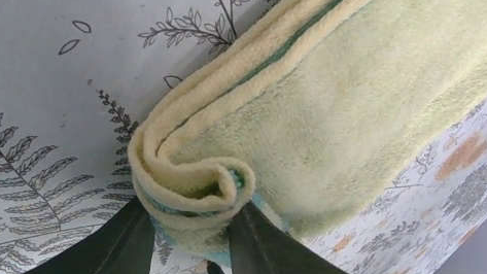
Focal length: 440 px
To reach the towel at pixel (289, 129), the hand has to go right.
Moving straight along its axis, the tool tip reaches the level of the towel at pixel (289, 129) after 0.6 inches.
